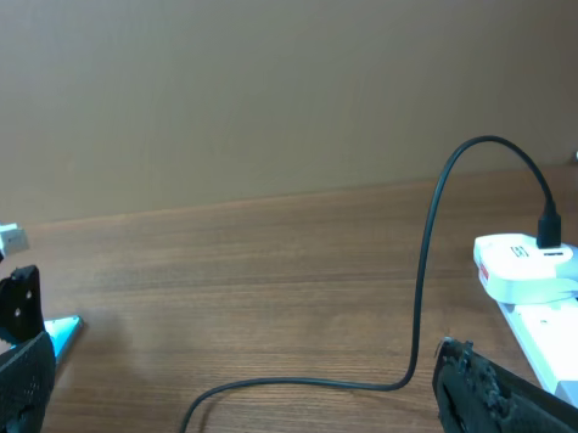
the spot at pixel <110, 235> range from camera (meters) ... 0.601
camera-to-spot at pixel <3, 15> distance (meters) ... 0.532
real distance the spot at pixel <251, 118> to the spot at pixel <110, 235> (meters) ... 0.288
lens-to-spot at pixel <156, 66> distance (meters) ... 0.556
range the spot at pixel <168, 265> to the spot at pixel <3, 15> (meters) ... 0.450
nearer the camera, the spot at pixel <230, 114> or the spot at pixel <168, 265> ... spot at pixel <168, 265>
